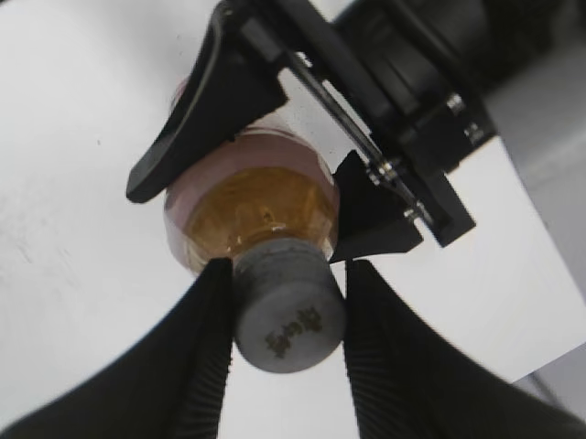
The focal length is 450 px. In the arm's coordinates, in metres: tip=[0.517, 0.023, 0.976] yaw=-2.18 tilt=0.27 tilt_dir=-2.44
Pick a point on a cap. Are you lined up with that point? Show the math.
Cap: at (287, 315)
Spot straight below the gripper: (290, 296)
Offset right in the image ≈ -0.005 m
Offset up in the image ≈ 0.007 m, after correcting for the viewing angle (in raw pixels, the point is below the landing spot)
Image right, in the arm's axes = (cos(yaw), sin(yaw)) = (cos(-2.18), sin(-2.18)) = (-0.572, -0.820)
Image up, in the arm's axes = (-sin(yaw), cos(yaw)) = (0.820, -0.572)
Move = offset right * image right + offset up * image up = -0.005 * (-0.572, -0.820) + 0.007 * (0.820, -0.572) = (0.009, 0.000) m
New position = tip + move = (0.517, 0.023) + (0.009, 0.000) = (0.526, 0.023) m
Length of the move = sqrt(0.009^2 + 0.000^2) = 0.009 m
Lined up (within 0.02 m)? 0.009 < 0.02, so yes
